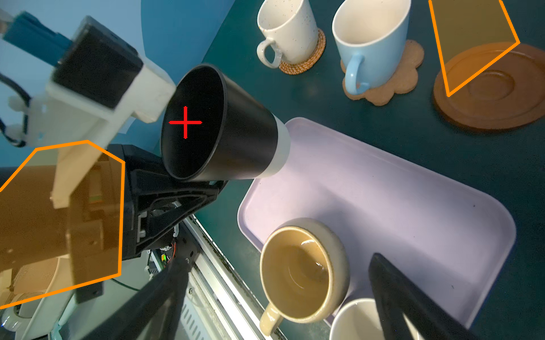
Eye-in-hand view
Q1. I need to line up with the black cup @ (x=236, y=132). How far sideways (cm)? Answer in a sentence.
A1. Compared with the fingertips, the black cup @ (x=236, y=132) sits off to the side by 2.5cm left.

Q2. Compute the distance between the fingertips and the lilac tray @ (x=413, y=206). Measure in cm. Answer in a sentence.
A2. From the end effector fingertips to the lilac tray @ (x=413, y=206) it is 23.2cm.

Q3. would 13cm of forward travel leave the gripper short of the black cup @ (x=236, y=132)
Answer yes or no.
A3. no

